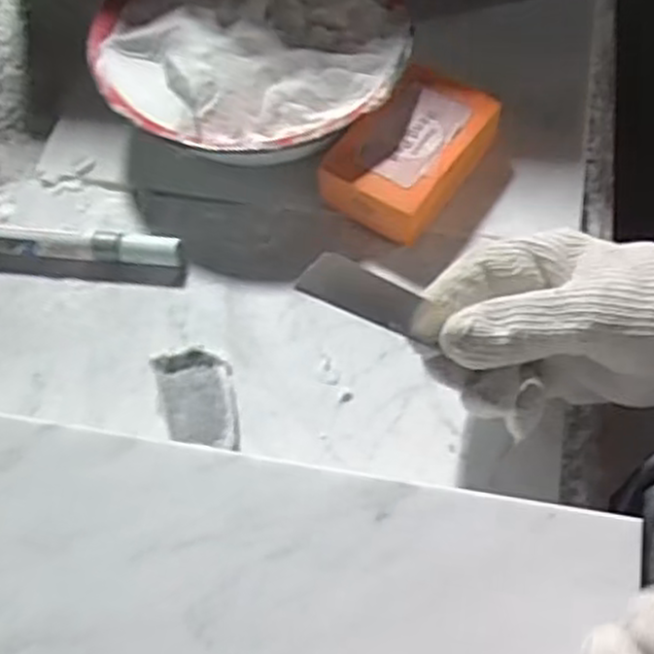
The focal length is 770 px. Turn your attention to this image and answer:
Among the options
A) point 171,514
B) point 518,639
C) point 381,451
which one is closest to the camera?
point 518,639

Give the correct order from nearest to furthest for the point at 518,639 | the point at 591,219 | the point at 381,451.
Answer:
the point at 518,639 < the point at 381,451 < the point at 591,219

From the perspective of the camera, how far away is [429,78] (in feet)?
1.43

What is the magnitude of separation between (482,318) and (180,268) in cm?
18.3

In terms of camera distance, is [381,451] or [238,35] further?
[238,35]

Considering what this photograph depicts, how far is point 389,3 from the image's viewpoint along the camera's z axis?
446mm

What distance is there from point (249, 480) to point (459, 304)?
0.353 ft

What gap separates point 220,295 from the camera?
1.335ft

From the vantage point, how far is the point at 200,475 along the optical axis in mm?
293

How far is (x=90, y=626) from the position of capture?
26.8 cm

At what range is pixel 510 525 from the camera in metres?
0.28

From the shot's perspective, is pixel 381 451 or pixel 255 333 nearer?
pixel 381 451

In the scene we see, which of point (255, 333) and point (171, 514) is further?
point (255, 333)

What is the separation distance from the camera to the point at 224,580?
0.27 meters

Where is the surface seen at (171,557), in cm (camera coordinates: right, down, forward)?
(-5.6, 8.4, 27.9)

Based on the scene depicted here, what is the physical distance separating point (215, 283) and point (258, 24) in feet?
0.47

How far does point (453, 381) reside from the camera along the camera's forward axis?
12.30 inches

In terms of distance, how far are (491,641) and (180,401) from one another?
18.1 centimetres

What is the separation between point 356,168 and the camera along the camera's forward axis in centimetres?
40.8

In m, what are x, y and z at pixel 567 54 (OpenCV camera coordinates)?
(0.154, -0.172, 0.495)

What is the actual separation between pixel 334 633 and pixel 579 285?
0.525ft

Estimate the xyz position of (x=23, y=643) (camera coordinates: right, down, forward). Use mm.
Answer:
(-104, 110, 267)
